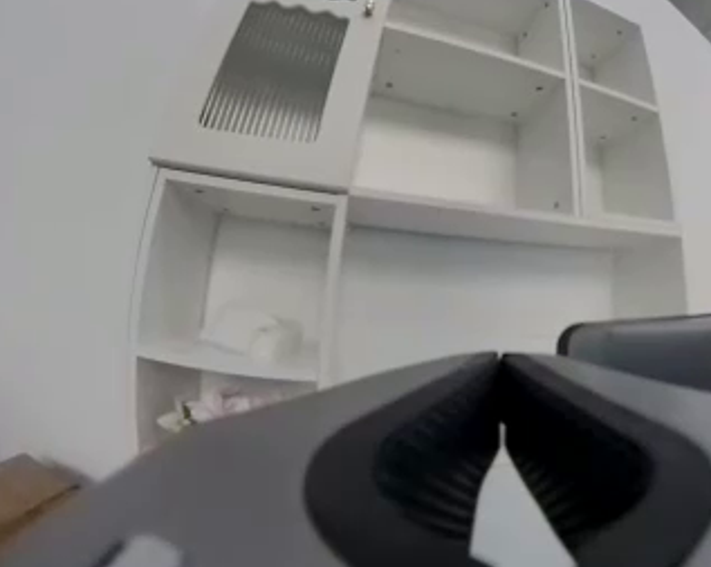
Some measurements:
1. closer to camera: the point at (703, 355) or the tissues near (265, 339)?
the point at (703, 355)
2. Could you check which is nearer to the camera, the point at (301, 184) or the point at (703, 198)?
the point at (301, 184)
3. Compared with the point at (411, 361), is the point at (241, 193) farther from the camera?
no
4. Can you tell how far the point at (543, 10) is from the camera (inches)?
22.8 in
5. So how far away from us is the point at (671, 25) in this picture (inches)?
30.1 in
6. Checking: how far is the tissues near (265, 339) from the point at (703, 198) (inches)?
54.5 in
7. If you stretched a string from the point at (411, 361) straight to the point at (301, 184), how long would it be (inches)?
17.4 in
